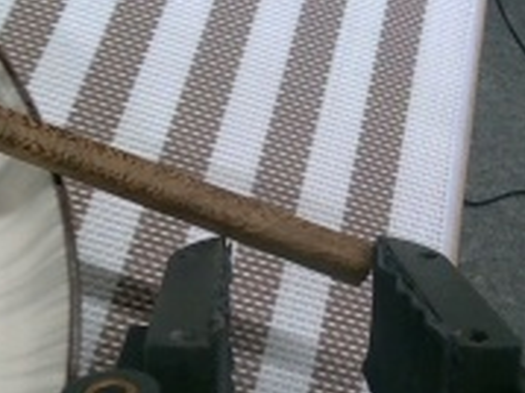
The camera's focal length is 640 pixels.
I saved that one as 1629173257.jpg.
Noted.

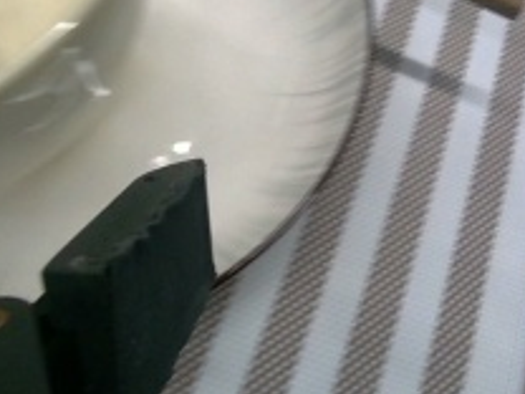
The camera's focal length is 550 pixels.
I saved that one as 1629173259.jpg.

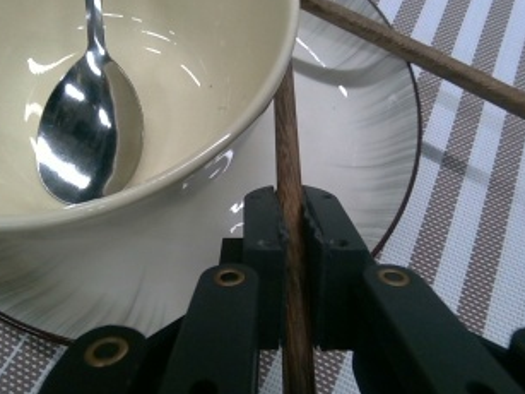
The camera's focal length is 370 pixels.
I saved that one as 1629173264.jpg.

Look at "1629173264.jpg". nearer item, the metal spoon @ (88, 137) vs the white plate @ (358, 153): the metal spoon
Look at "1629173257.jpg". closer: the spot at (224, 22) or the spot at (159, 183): the spot at (159, 183)
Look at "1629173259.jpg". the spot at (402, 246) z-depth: 16.1 centimetres
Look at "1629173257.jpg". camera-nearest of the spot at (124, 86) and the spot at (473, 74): the spot at (124, 86)
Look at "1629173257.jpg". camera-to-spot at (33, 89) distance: 14.9 centimetres
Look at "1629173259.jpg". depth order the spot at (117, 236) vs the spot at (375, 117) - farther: the spot at (375, 117)
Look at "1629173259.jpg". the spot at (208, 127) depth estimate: 16.3 centimetres
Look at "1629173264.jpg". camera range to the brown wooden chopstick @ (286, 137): 11.7 centimetres
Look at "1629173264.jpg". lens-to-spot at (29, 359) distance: 12.2 centimetres
